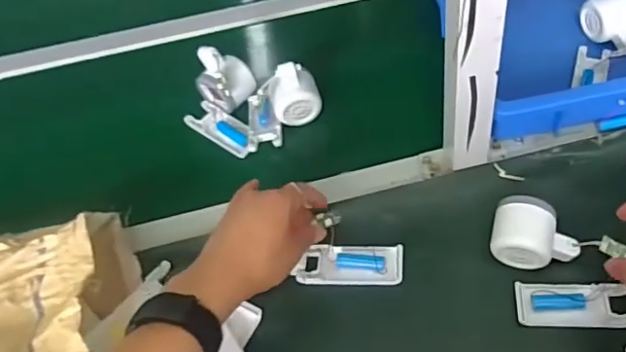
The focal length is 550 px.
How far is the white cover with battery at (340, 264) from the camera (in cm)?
55.0
